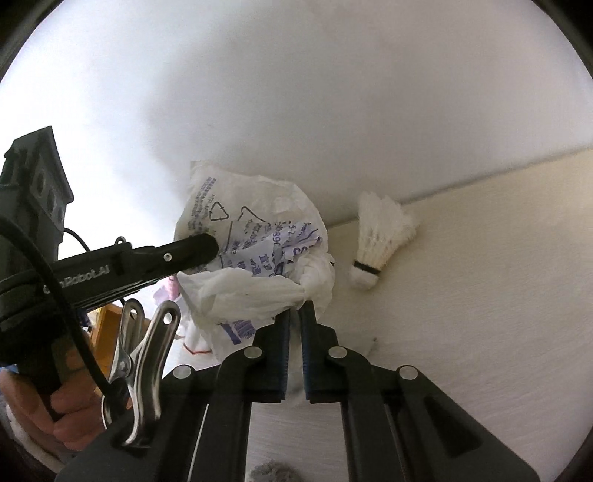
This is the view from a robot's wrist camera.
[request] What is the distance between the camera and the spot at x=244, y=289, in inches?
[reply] 4.8 inches
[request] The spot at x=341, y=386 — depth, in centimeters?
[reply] 6.7 centimeters
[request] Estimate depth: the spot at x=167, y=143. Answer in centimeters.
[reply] 24.3 centimeters
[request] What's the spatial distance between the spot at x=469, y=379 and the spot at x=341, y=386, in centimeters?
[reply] 17.9 centimeters
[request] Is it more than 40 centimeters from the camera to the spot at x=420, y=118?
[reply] no
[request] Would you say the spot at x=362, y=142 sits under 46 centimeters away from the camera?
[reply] yes
